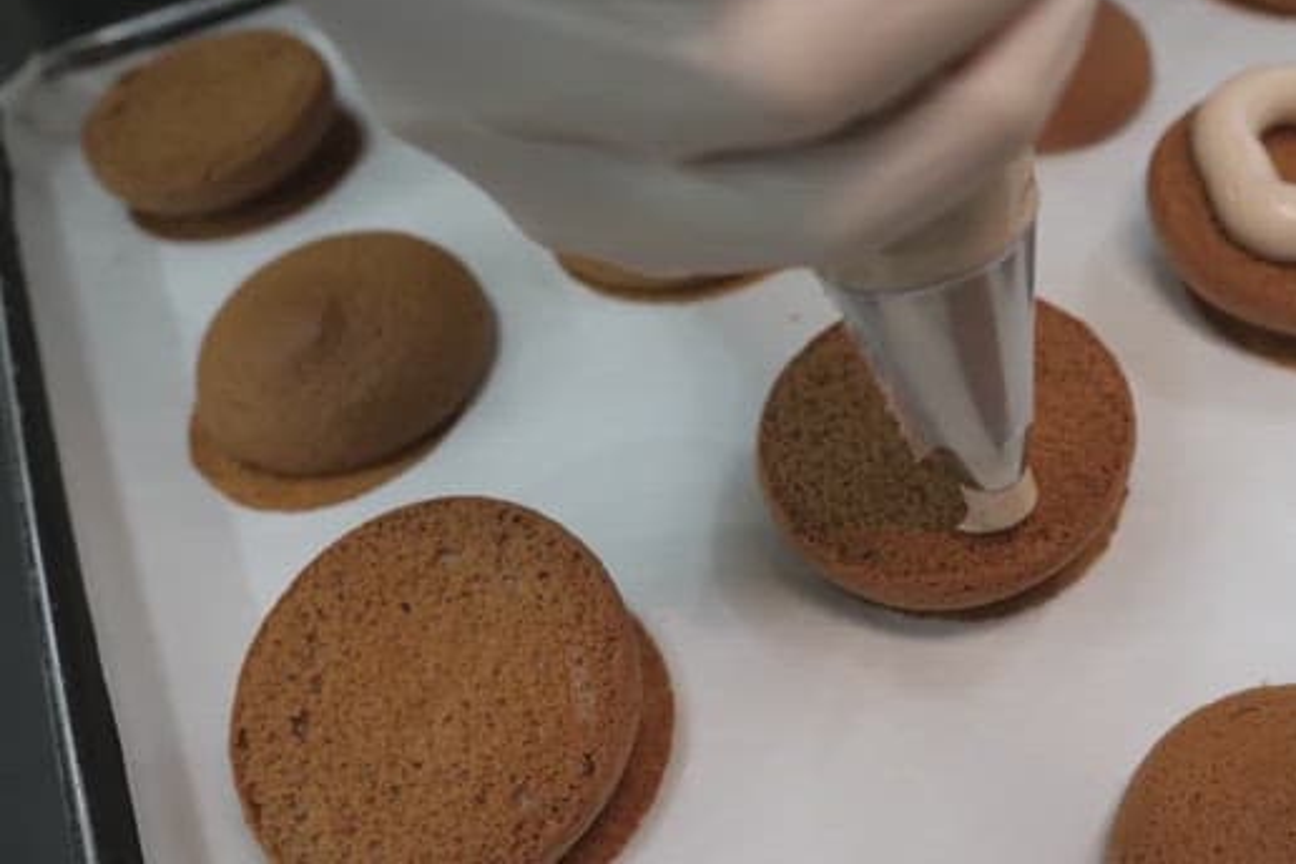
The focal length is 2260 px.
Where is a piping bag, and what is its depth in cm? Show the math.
Pixel: (958, 342)
Edges: (948, 212), (978, 533)
Size in the image = sqrt((978 - 948)**2 + (533 - 212)**2) = 322 px
Real size ~ 5.5 cm
Depth = focal length * real size / size in the image = 2260 * 5.5 / 322 = 38.6 cm
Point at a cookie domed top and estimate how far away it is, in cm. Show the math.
Pixel: (342, 355)
Edges: (197, 418), (483, 295)
Size in the image = sqrt((483 - 197)**2 + (418 - 295)**2) = 311 px
Real size ~ 7.1 cm
Depth = focal length * real size / size in the image = 2260 * 7.1 / 311 = 51.6 cm
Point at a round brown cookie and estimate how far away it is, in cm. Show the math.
Pixel: (915, 503)
Edges: (764, 488), (1131, 458)
Size in the image = sqrt((1131 - 764)**2 + (488 - 458)**2) = 368 px
Real size ~ 7.7 cm
Depth = focal length * real size / size in the image = 2260 * 7.7 / 368 = 47.3 cm
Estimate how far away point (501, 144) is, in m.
0.337
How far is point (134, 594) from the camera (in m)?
0.503
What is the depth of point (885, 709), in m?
0.470
